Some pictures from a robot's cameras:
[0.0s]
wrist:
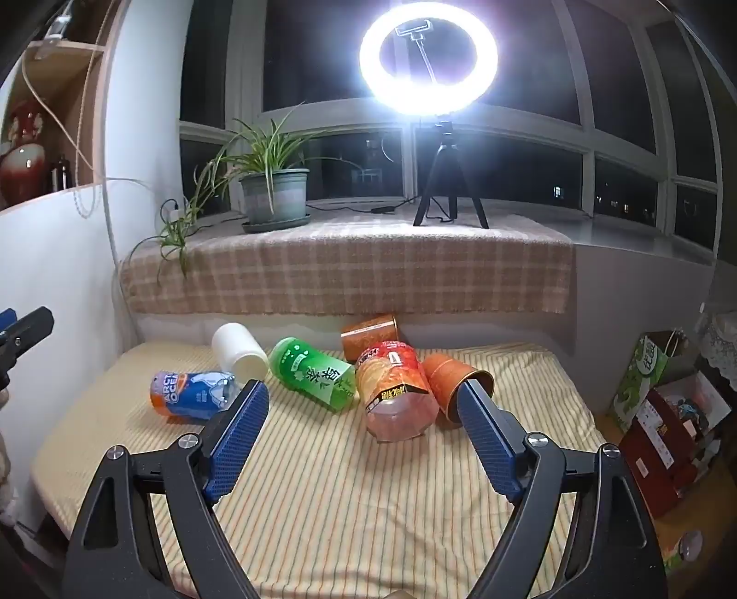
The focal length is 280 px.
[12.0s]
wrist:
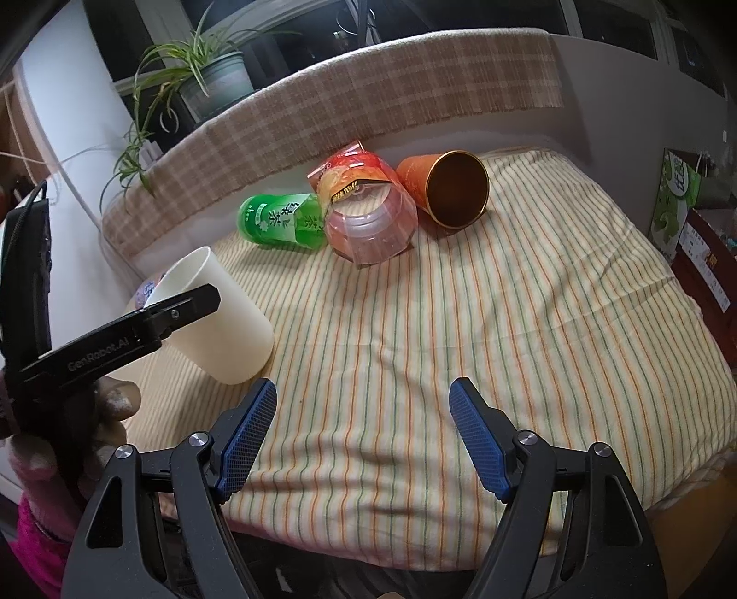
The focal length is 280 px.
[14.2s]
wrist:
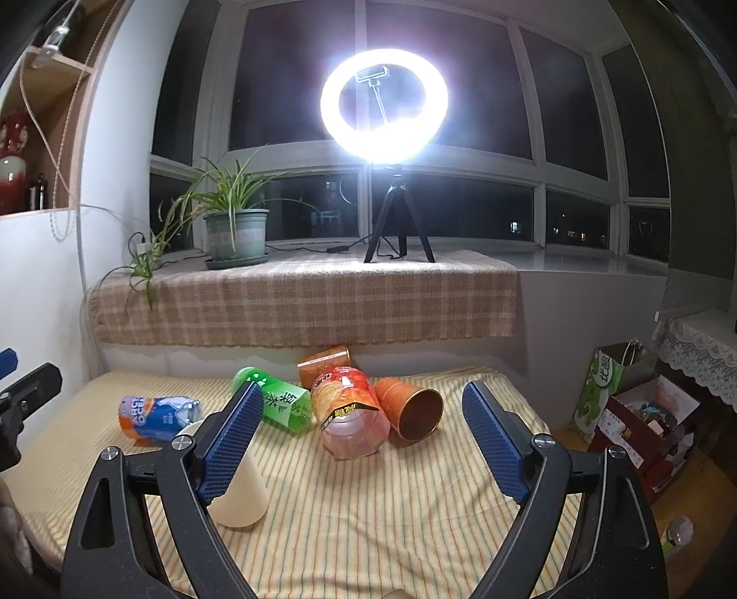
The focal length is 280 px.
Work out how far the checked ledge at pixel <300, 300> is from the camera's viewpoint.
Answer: 44.5 cm.
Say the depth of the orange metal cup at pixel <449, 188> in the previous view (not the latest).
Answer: 25.0 cm.
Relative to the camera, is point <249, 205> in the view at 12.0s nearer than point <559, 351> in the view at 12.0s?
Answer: No.
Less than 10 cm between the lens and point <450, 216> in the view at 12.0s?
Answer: No.
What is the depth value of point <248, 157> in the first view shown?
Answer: 45.4 cm.
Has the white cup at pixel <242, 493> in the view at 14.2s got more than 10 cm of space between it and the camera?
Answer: Yes.
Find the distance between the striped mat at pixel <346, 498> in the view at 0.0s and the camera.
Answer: 22.2 cm.
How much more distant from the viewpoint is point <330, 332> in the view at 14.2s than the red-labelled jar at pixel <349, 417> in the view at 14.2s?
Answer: 18.8 cm.
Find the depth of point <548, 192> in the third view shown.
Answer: 112.2 cm.
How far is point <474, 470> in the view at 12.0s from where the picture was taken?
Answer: 11.7 cm.
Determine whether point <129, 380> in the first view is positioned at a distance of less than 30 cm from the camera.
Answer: No.
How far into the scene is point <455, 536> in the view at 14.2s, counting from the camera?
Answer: 18.0 cm.
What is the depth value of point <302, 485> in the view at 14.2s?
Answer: 25.2 cm.
